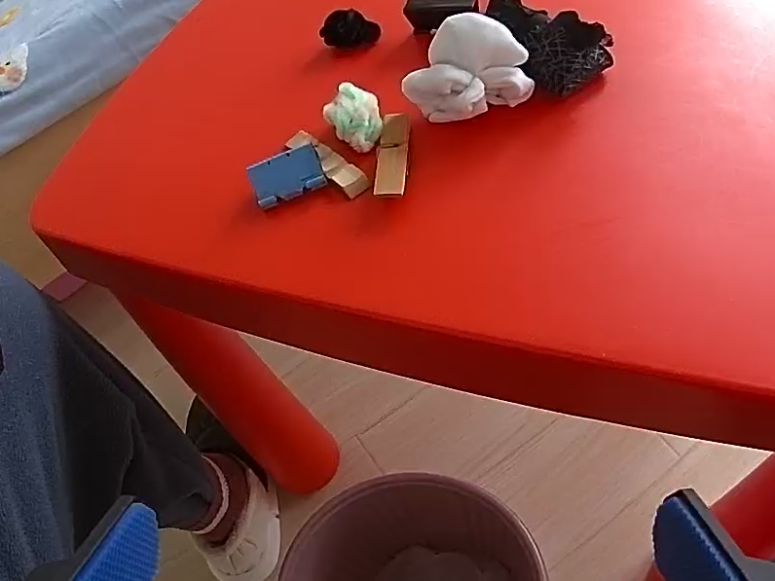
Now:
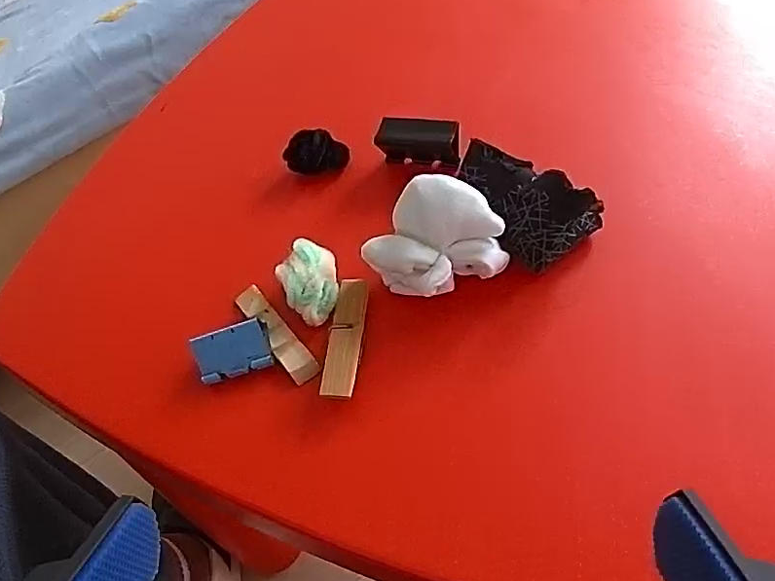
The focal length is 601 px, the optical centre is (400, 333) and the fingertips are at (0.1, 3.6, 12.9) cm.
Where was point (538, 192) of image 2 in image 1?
[554, 28]
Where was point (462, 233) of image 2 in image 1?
[492, 58]
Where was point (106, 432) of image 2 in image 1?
[166, 269]
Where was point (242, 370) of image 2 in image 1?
[297, 192]
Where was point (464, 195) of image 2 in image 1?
[492, 26]
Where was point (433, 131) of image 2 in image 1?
[455, 0]
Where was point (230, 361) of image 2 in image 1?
[286, 184]
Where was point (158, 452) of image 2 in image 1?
[219, 273]
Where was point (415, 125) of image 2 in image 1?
out of view
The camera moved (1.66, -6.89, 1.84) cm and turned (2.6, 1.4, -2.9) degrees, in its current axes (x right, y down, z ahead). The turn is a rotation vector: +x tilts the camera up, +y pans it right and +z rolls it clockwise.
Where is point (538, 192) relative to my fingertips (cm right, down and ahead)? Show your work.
Same point in image 1: (554, 28)
Lens distortion: too large to triangulate
Depth by eye: about 23.7 cm
Right of the camera: about 5.6 cm
Down from the camera: about -5.8 cm
Offset = (right, down, depth) - fingertips = (5.6, -5.8, 23.7) - (0.1, 3.6, 12.9) = (5.5, -9.4, 10.8) cm
Between the fingers? no
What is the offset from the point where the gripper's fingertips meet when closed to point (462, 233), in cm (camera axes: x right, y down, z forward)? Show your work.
Same point in image 1: (492, 58)
Lens distortion: too large to triangulate
Depth by eye: about 23.1 cm
Right of the camera = (x - centre x) * depth / focal length = (462 - 400) * 23.1 / 601 = 2.4 cm
Down from the camera = (y - centre y) * depth / focal length = (233 - 333) * 23.1 / 601 = -3.8 cm
Offset = (right, down, depth) - fingertips = (2.4, -3.8, 23.1) - (0.1, 3.6, 12.9) = (2.3, -7.4, 10.2) cm
Between the fingers? no
